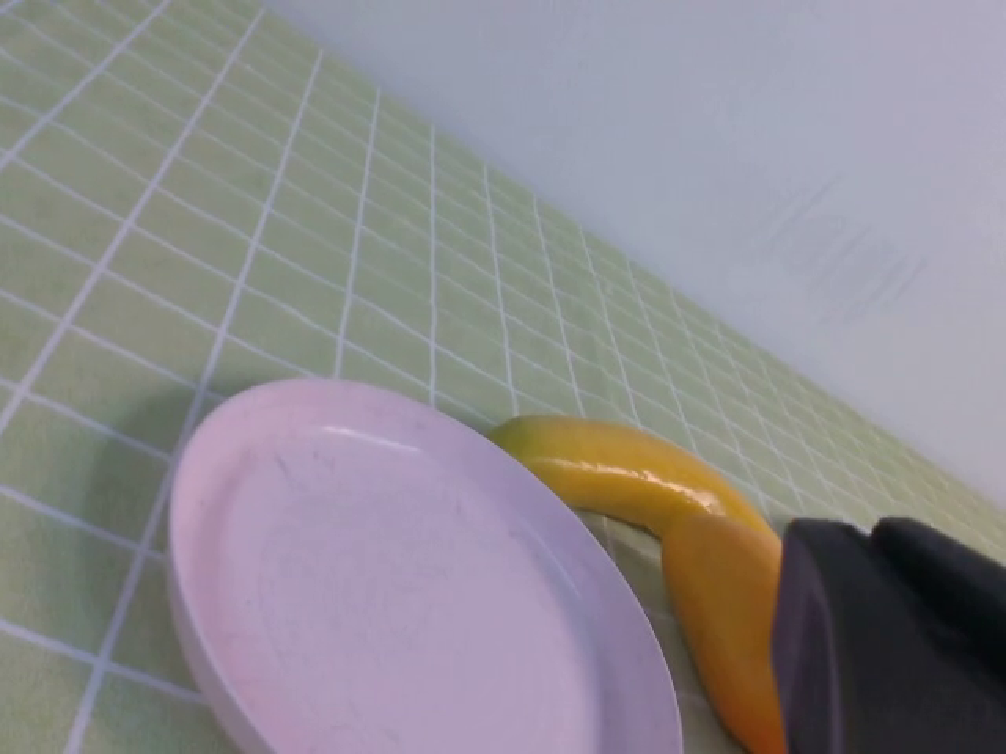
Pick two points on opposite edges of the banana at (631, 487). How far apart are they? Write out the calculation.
True span ≈ 4.2 cm
Opposite edges: (621, 519), (650, 435)
Span in the image = √((650 − 621)² + (519 − 435)²) = 89 px
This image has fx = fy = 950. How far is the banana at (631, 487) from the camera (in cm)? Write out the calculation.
Distance from the camera = focal length × true span / span in the image = 950 × 4.2 / 89 = 44.8 cm
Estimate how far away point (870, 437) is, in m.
0.871
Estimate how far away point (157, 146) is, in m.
0.448
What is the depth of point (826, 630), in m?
0.087
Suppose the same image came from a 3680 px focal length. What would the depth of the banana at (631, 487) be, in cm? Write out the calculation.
Distance from the camera = focal length × true span / span in the image = 3680 × 4.2 / 89 = 173.7 cm
